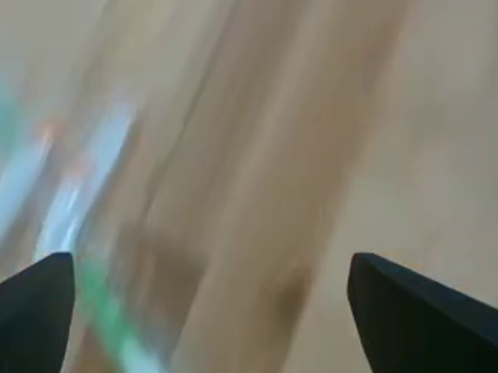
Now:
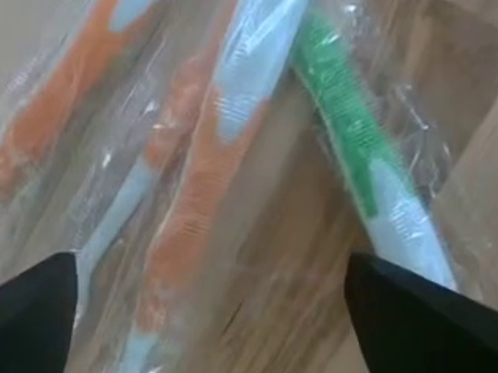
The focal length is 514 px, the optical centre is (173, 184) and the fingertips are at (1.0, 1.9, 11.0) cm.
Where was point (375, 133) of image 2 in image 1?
[125, 324]
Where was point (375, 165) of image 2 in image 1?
[125, 345]
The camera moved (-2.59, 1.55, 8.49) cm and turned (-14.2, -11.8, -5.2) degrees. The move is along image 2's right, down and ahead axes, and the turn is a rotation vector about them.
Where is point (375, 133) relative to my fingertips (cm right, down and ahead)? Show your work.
Match in image 1: (125, 324)
Lens distortion: small
With the camera's turn undone = (125, 324) rotated by (14.2, 11.8, 5.2) degrees = (225, 193)
Parallax in x = 225 - 375 = -150 px
Pixels from centre = 225 - 173 = 52 px
Depth = (focal length × move right - pixels from centre × move ahead) / parallax = (514 × (-2.59) - 52 × 8.49) / (-150) = (-1331.26 - 441.48) / (-150) = -1772.74 / (-150) = 11.8 cm
Right of the camera = (x - centre x) × depth / focal length = (375 - 173) × 11.8 / 514 = 4.6 cm
Down from the camera = (y - centre y) × depth / focal length = (133 - 184) × 11.8 / 514 = -1.2 cm
Offset = (right, down, depth) - fingertips = (4.6, -1.2, 11.8) - (1.0, 1.9, 11.0) = (3.6, -3.1, 0.8) cm
Between the fingers? no
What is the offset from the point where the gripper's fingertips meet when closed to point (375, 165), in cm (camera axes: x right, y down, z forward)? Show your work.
Match in image 1: (125, 345)
Lens distortion: small
With the camera's turn undone = (125, 345) rotated by (14.2, 11.8, 5.2) degrees = (223, 212)
Parallax in x = 223 - 375 = -152 px
Pixels from centre = 223 - 173 = 50 px
Depth = (focal length × move right - pixels from centre × move ahead) / parallax = (514 × (-2.59) - 50 × 8.49) / (-152) = (-1331.26 - 424.5) / (-152) = -1755.76 / (-152) = 11.6 cm
Right of the camera = (x - centre x) × depth / focal length = (375 - 173) × 11.6 / 514 = 4.6 cm
Down from the camera = (y - centre y) × depth / focal length = (165 - 184) × 11.6 / 514 = -0.4 cm
Offset = (right, down, depth) - fingertips = (4.6, -0.4, 11.6) - (1.0, 1.9, 11.0) = (3.6, -2.3, 0.6) cm
Between the fingers? no
